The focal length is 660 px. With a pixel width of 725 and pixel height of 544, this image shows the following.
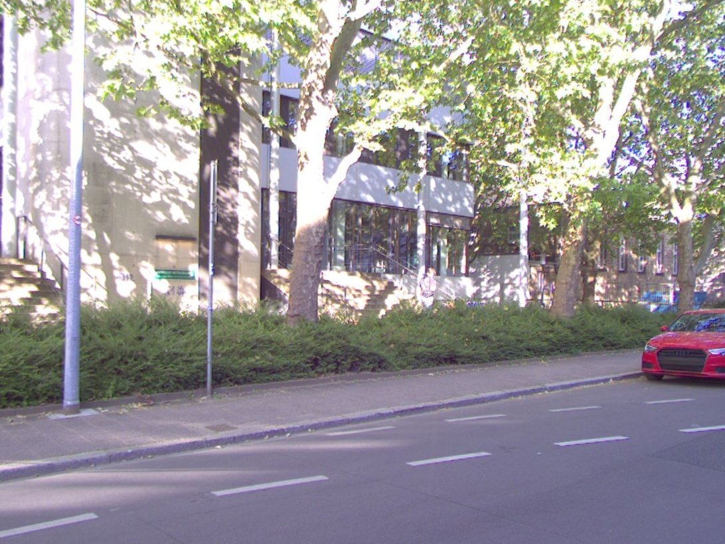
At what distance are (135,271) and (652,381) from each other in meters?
12.2

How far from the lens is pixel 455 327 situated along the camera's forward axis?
47.7 ft

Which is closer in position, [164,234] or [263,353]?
[263,353]

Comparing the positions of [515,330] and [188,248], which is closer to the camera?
[515,330]

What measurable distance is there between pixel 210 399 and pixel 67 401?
191 centimetres

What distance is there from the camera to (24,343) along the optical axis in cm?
805

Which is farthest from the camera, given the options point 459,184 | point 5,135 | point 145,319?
point 459,184

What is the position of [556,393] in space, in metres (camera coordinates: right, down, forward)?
(3.18, 1.95, 11.23)

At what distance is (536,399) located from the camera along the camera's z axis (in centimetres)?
1055

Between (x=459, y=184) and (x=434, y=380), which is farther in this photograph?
(x=459, y=184)

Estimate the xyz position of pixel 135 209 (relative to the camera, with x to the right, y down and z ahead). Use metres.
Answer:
(-5.96, -1.58, 16.89)

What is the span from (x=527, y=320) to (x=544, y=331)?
1.80ft

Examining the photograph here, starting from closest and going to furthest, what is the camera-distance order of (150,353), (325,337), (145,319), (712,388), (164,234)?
(150,353) → (145,319) → (325,337) → (712,388) → (164,234)

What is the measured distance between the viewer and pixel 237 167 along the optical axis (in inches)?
756

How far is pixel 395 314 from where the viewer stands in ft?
47.6

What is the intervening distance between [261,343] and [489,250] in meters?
36.5

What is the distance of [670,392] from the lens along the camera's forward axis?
11449 millimetres

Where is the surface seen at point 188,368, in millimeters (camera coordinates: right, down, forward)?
(-2456, 1304, 9060)

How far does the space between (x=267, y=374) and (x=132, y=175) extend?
359 inches

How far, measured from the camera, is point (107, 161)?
1634 centimetres

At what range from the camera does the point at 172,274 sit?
17.6m

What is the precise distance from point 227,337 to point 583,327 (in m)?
10.3

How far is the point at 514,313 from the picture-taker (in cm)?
1662
